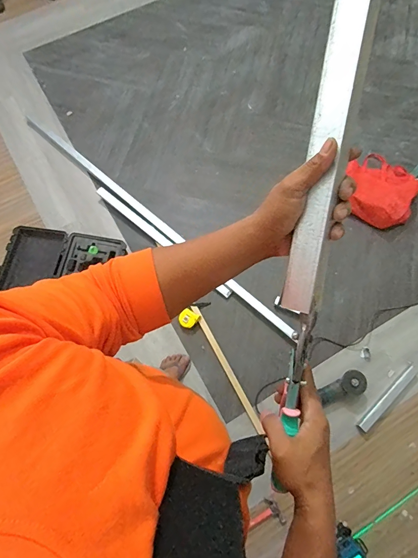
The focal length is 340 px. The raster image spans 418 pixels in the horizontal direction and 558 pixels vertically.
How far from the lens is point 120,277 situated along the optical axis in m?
0.409

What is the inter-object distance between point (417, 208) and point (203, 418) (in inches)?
64.59

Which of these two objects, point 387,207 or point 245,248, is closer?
point 245,248

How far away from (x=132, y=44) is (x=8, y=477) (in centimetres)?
229.7

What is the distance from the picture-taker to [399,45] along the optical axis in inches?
75.10

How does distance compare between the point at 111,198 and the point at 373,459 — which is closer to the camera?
the point at 373,459

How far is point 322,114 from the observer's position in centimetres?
36.5

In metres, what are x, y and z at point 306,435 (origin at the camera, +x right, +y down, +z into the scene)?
(0.113, 0.182, 0.381)

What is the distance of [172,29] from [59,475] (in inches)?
92.09

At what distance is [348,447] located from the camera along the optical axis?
4.237 ft

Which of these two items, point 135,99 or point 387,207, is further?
point 135,99

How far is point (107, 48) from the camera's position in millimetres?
1947

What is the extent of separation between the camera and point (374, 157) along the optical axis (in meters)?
1.730

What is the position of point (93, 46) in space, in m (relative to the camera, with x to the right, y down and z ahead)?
(-0.652, -1.310, 1.966)

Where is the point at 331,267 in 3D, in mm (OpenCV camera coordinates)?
(563, -53, 1534)

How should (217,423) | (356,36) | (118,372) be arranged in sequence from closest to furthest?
(118,372) < (356,36) < (217,423)

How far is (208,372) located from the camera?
140.6cm

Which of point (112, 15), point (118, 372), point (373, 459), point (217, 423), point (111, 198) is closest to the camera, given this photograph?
point (118, 372)

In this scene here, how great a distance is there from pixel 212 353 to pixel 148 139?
1.144m

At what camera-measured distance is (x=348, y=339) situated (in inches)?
55.99

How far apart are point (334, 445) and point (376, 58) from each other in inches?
78.92

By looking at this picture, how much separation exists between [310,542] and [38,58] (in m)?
2.437

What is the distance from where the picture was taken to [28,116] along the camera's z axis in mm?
1809
